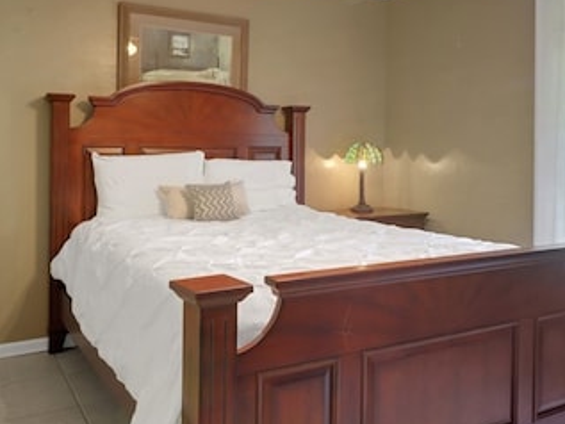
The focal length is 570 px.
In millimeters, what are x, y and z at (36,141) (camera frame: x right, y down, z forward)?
(-1539, -445, 3521)

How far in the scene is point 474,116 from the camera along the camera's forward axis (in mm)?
4087

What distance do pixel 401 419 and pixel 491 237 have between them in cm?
249

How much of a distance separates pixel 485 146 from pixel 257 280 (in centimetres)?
264

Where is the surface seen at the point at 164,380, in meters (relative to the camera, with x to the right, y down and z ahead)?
(-0.34, 0.48, 1.65)

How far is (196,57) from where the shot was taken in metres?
3.97

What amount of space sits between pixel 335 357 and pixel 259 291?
1.09 ft

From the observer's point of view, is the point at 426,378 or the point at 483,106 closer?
the point at 426,378

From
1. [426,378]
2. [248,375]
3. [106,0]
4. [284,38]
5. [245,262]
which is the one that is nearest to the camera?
[248,375]

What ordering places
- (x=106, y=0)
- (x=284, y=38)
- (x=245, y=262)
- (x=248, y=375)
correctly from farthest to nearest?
(x=284, y=38) → (x=106, y=0) → (x=245, y=262) → (x=248, y=375)

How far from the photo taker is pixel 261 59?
4.29 meters

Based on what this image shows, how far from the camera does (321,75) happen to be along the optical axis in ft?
15.1

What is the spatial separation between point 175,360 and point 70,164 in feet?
7.31

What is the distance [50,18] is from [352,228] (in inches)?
90.3

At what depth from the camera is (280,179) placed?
403 centimetres

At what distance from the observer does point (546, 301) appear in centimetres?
214

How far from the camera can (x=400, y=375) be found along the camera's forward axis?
71.3 inches

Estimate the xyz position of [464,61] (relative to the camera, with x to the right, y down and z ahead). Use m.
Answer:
(1.35, -1.12, 4.14)

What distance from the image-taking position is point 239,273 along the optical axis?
82.3 inches

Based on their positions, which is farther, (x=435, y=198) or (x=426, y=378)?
(x=435, y=198)

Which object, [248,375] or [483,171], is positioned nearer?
[248,375]

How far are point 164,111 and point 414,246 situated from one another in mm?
1976

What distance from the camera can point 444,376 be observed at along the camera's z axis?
1.91 metres
